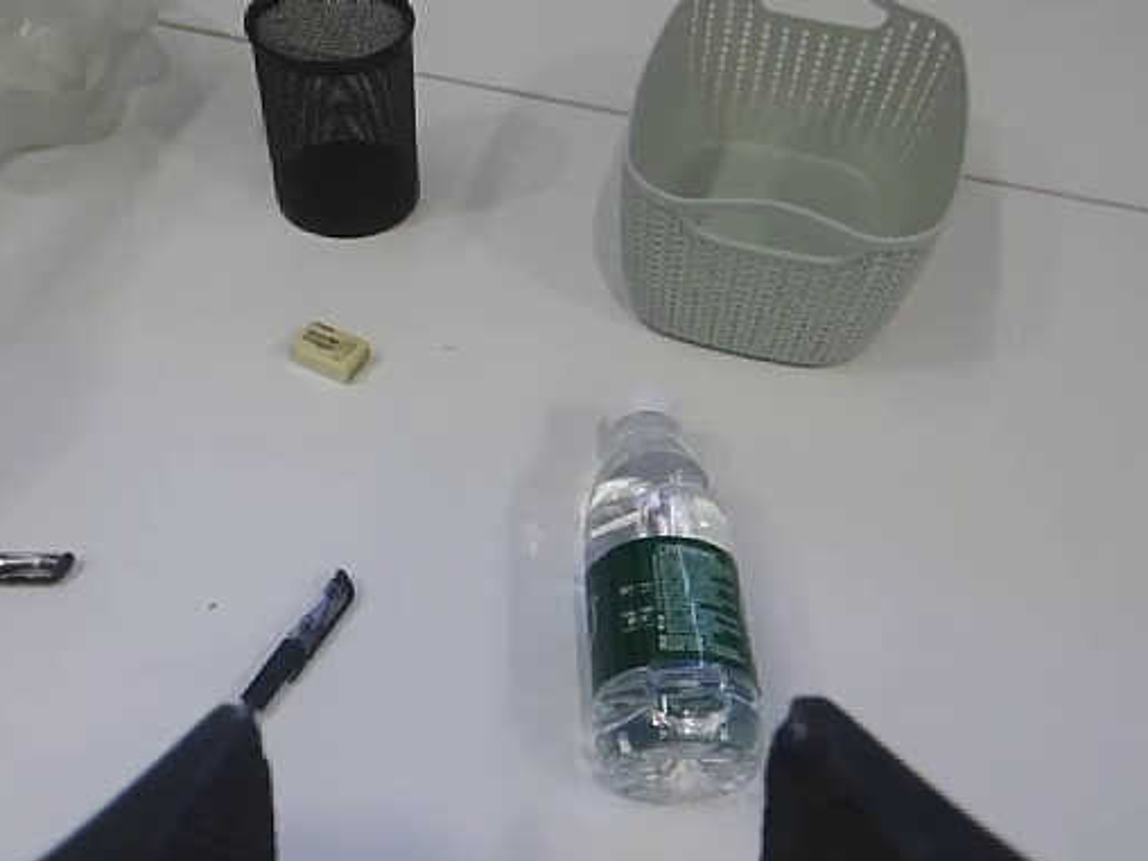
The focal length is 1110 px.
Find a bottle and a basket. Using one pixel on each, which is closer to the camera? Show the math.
Bottle: at (672, 665), depth ≈ 38.1 cm
Basket: at (794, 152), depth ≈ 66.0 cm
Compare the depths: 38.1 < 66.0
Answer: bottle
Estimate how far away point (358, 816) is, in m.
0.403
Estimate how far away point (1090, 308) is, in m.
0.591
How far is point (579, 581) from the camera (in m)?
0.469
